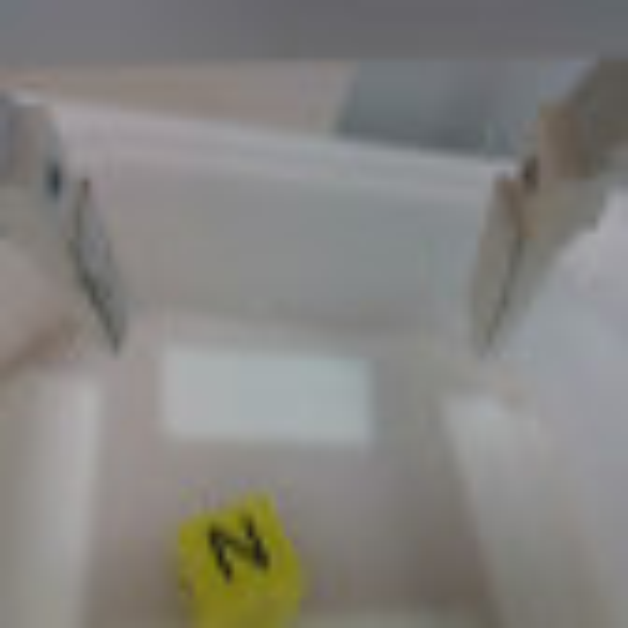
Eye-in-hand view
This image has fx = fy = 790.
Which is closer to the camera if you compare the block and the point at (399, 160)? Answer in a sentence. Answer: The closer one is the block.
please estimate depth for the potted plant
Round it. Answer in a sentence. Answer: I don't see any potted plant in this image.
